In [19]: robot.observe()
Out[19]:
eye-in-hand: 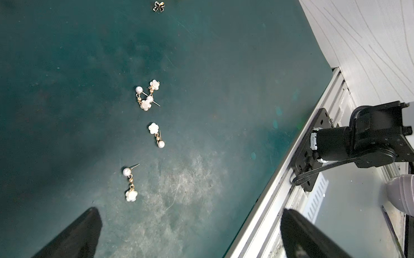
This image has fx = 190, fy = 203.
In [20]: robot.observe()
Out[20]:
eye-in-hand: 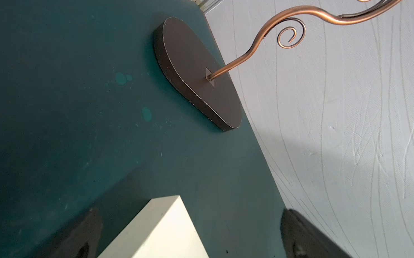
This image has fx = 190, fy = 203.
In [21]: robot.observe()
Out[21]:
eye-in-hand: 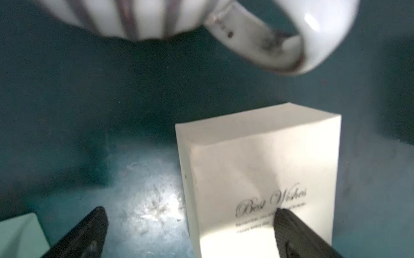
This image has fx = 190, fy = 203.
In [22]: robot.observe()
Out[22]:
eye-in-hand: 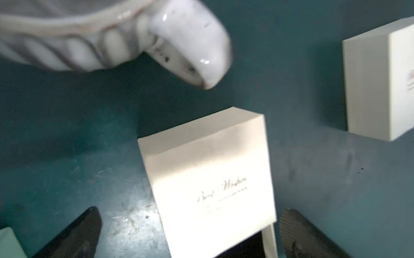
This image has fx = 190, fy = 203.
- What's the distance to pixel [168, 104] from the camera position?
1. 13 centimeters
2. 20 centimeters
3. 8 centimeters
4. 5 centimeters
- 1
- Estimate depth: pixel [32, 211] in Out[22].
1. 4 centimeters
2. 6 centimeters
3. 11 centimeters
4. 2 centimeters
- 3
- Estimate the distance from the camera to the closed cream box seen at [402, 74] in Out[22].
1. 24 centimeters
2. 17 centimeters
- 2
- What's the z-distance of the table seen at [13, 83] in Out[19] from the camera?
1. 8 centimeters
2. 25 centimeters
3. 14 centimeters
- 3
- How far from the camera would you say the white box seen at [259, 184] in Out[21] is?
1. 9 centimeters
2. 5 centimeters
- 1
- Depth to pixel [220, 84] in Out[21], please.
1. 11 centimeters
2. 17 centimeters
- 1
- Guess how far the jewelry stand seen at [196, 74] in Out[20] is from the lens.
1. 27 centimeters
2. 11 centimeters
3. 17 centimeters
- 1
